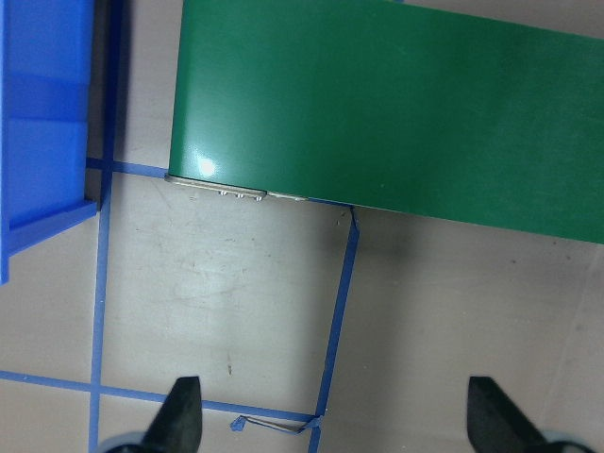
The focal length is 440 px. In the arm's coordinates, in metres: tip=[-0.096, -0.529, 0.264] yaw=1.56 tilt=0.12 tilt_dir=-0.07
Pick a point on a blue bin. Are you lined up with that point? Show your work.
Blue bin: pixel (42, 124)
Where the gripper would land: (319, 226)
Error right in the picture ≈ -0.209 m
Error up in the picture ≈ 0.097 m
Picture right, in the arm's axes = (cos(yaw), sin(yaw)) = (cos(1.56), sin(1.56)) = (0.011, 1.000)
Picture up, in the arm's axes = (-sin(yaw), cos(yaw)) = (-1.000, 0.011)
Move = error right · picture right + error up · picture up = -0.209 · (0.011, 1.000) + 0.097 · (-1.000, 0.011) = (-0.099, -0.208) m
Target = tip + move = (-0.096, -0.529) + (-0.099, -0.208) = (-0.195, -0.737) m
Length of the move = √((-0.099)² + (-0.208)²) = 0.230 m
Lined up (within 0.02 m)? 0.230 ≥ 0.02, so no
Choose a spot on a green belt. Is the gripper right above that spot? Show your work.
Green belt: pixel (397, 103)
Where the gripper would land: (319, 226)
Error right in the picture ≈ 0.057 m
Error up in the picture ≈ 0.111 m
Picture right, in the arm's axes = (cos(yaw), sin(yaw)) = (cos(1.56), sin(1.56)) = (0.011, 1.000)
Picture up, in the arm's axes = (-sin(yaw), cos(yaw)) = (-1.000, 0.011)
Move = error right · picture right + error up · picture up = 0.057 · (0.011, 1.000) + 0.111 · (-1.000, 0.011) = (-0.110, 0.058) m
Target = tip + move = (-0.096, -0.529) + (-0.110, 0.058) = (-0.206, -0.471) m
Length of the move = √((-0.110)² + 0.058²) = 0.124 m
Lined up (within 0.02 m)? 0.124 ≥ 0.02, so no
